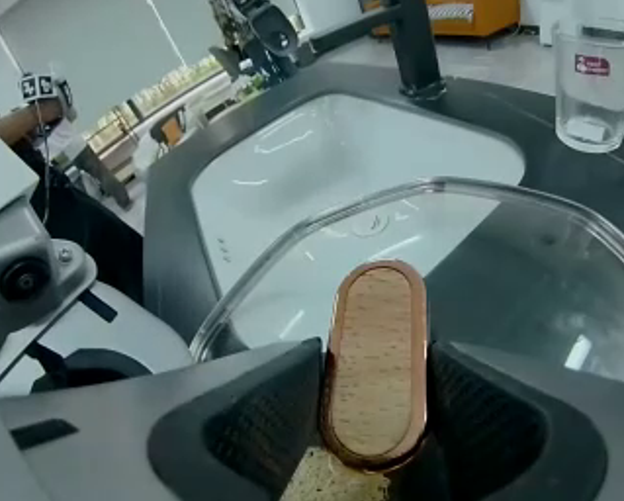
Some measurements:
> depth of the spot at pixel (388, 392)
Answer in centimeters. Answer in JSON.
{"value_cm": 8.9}
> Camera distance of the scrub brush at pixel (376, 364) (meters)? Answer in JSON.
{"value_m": 0.096}
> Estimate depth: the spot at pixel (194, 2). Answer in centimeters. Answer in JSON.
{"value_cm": 301.3}
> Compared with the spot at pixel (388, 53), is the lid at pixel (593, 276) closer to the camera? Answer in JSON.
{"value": true}
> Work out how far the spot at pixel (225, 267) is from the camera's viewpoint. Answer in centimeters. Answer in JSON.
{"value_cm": 30.2}
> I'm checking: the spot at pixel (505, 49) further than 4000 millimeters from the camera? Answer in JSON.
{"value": false}
